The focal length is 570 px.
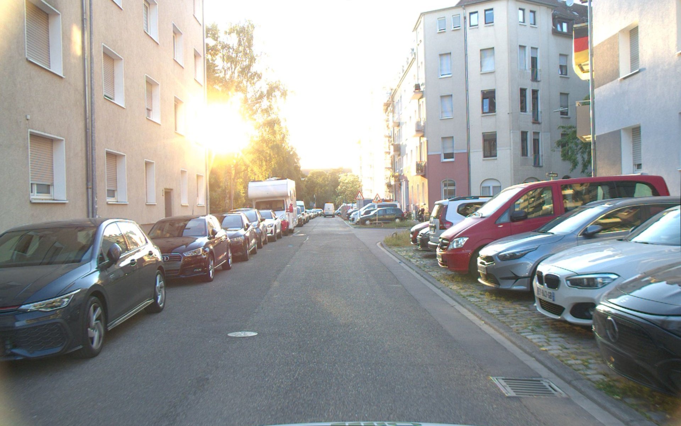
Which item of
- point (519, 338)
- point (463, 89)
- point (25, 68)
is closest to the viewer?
point (519, 338)

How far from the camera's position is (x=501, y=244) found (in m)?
9.49

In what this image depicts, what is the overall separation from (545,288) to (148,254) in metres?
5.47

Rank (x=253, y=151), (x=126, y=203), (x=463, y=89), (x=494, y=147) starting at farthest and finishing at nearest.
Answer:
(x=494, y=147)
(x=463, y=89)
(x=253, y=151)
(x=126, y=203)

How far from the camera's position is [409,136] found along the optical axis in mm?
62989

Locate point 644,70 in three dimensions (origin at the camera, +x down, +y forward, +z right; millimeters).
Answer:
(-3679, 15948, 8327)

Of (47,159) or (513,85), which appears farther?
(513,85)

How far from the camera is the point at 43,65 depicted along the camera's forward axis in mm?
13579

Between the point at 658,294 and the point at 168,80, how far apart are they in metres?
23.1

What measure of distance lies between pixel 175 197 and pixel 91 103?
29.9 ft

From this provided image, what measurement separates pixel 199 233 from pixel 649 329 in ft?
33.2

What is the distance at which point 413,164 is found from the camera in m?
53.5

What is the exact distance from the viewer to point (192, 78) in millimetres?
28539

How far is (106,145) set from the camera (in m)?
17.4

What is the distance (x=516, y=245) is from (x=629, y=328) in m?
4.69

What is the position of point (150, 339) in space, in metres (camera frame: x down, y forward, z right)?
(1.46, 6.78, -2.31)

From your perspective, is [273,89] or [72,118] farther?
[273,89]

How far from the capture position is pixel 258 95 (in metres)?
45.5

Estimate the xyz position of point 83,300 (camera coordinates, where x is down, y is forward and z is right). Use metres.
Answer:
(0.87, 5.79, -2.65)

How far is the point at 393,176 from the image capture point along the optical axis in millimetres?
70855

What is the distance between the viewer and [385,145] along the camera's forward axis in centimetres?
7606

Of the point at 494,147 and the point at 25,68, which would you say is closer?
the point at 25,68

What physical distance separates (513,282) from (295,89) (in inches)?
1696
